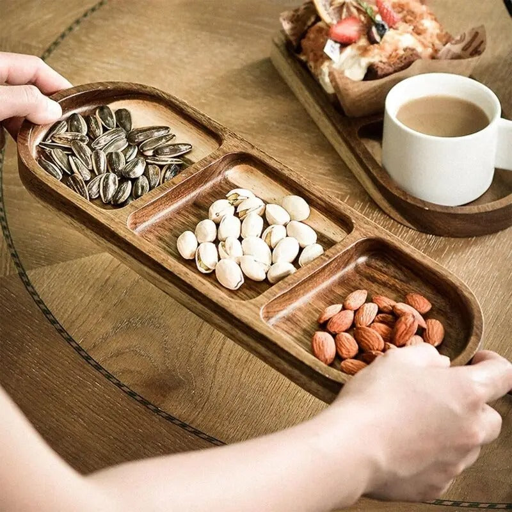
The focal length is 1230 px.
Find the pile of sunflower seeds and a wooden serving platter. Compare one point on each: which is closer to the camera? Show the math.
Pile of sunflower seeds: at (111, 156), depth ≈ 80.7 cm
Wooden serving platter: at (251, 303), depth ≈ 69.4 cm
Comparison: 69.4 < 80.7
Answer: wooden serving platter
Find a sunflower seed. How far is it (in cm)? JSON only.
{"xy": [147, 133], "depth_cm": 81.8}
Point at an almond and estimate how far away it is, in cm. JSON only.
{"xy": [404, 329], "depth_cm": 68.6}
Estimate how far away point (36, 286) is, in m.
0.797
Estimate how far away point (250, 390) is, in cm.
72.8
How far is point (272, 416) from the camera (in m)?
0.717
